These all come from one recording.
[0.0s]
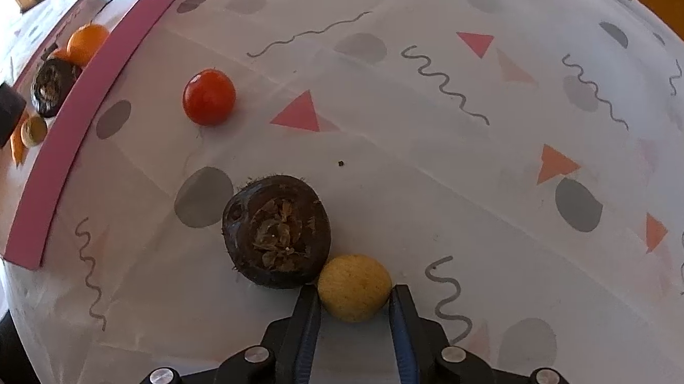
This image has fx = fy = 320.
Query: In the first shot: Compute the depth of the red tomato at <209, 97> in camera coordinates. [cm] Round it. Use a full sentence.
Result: Judging by eye, the red tomato at <209, 97> is 14 centimeters from the camera.
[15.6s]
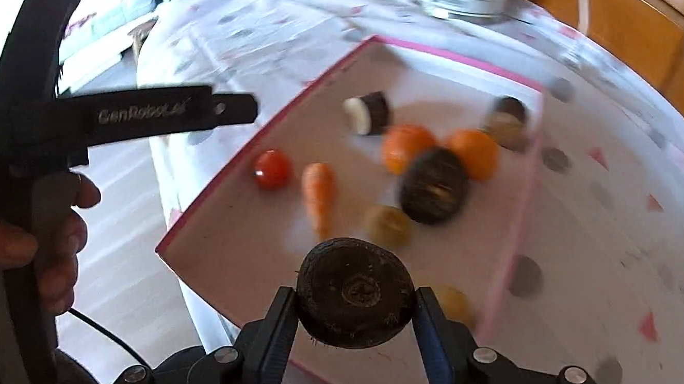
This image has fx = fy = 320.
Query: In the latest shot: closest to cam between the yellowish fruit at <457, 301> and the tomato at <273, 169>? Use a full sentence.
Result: Between the yellowish fruit at <457, 301> and the tomato at <273, 169>, the lens is nearest to the yellowish fruit.
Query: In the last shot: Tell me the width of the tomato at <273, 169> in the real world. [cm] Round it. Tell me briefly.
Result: The tomato at <273, 169> is approximately 3 centimeters in width.
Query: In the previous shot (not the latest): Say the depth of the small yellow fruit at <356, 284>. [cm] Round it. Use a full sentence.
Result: The camera is separated from the small yellow fruit at <356, 284> by 11 centimeters.
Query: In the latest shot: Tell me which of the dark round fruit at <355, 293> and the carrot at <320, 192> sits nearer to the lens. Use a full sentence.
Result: The nearer to the camera, of the dark round fruit at <355, 293> and the carrot at <320, 192>, is the dark round fruit.
